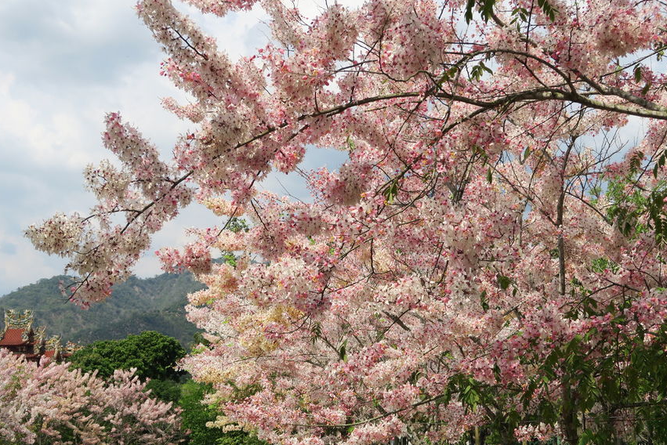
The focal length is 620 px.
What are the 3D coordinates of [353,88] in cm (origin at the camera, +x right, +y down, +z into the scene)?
(17, -110, 515)

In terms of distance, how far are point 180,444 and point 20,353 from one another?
19294 mm

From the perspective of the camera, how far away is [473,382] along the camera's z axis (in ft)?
15.3

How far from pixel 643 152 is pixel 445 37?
4.54 m

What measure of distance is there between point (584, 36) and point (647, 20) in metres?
0.70

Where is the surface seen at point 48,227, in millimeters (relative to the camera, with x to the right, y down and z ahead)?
(-1887, 34, 4094)

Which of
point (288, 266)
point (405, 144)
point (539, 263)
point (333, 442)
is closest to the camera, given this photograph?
point (288, 266)

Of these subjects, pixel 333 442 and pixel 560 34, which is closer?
pixel 560 34

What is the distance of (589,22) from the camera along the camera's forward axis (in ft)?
16.7

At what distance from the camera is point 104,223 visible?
169 inches

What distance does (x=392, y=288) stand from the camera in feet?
20.8

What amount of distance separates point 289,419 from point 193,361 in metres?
7.25

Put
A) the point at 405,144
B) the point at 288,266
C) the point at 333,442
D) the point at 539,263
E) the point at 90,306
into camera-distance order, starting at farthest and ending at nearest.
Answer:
the point at 333,442, the point at 539,263, the point at 405,144, the point at 288,266, the point at 90,306

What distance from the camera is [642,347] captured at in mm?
4289

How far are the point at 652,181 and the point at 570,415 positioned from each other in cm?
386

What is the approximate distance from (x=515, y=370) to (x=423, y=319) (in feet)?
6.93

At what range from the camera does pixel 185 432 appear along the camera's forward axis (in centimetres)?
4359

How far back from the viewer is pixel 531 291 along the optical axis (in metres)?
7.76

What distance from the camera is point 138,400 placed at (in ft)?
141

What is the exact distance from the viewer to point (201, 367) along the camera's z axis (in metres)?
18.7

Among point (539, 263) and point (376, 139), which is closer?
point (376, 139)

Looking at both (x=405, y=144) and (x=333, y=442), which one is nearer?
(x=405, y=144)

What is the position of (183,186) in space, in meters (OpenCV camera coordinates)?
(-1.09, -0.26, 4.47)
